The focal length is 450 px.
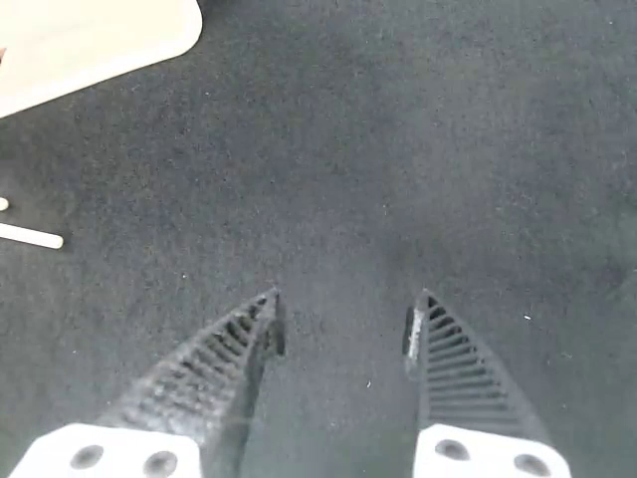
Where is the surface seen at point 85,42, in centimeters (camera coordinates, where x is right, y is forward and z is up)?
(-9.9, 19.7, 8.3)

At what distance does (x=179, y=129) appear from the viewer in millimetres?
211

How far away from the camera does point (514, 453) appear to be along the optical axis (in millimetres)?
75

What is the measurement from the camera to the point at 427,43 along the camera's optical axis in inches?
8.48

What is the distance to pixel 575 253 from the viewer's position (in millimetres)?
204

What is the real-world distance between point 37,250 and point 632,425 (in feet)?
0.898

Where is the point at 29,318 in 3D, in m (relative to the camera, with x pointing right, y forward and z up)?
(-0.125, 0.201, -0.038)

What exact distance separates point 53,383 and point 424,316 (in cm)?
16.7

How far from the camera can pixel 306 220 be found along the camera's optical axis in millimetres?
206

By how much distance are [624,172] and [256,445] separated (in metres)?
0.205

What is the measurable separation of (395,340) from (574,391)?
8.0 cm

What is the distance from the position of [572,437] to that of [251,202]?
17.3cm

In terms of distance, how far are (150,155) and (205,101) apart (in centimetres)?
3.6

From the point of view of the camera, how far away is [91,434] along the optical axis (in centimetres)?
7.9

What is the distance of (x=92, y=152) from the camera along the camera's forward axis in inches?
8.27

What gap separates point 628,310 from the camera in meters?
0.201

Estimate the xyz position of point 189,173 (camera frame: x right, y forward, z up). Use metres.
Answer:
(-0.057, 0.208, 0.027)

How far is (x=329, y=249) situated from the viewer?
204 mm
